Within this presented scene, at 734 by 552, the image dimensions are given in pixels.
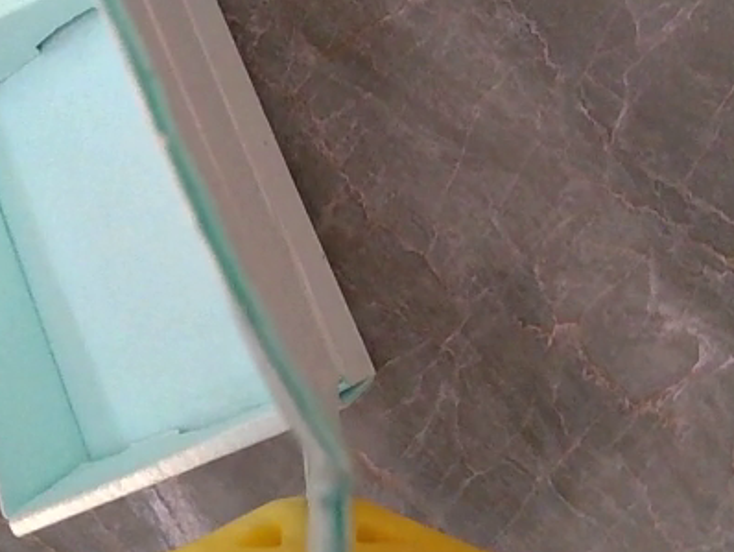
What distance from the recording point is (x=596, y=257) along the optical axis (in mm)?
210

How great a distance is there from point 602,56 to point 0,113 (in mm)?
196

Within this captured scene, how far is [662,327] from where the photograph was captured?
206 mm

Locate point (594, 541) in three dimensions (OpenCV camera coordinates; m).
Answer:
(0.064, 0.074, 0.207)

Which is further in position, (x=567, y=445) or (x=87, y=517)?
(x=87, y=517)

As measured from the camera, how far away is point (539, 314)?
0.694 ft

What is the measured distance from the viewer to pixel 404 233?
8.61 inches

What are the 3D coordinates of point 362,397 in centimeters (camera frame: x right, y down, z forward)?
(-0.2, 3.7, 21.8)

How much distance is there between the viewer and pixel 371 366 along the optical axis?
0.713ft

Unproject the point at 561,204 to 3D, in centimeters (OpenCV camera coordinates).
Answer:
(5.6, -2.1, 21.2)

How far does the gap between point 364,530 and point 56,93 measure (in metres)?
0.205

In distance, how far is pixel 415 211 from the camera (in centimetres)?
21.8

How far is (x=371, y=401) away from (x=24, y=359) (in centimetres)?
10.9

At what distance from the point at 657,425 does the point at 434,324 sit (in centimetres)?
6.7

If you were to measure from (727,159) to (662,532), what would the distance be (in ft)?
0.343

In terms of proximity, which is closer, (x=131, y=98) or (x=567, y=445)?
(x=567, y=445)

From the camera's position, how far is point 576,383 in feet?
0.687

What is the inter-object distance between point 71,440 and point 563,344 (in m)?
0.153

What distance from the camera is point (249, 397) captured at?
8.69 inches

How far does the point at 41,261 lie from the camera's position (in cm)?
23.4

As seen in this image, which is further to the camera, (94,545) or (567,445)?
(94,545)
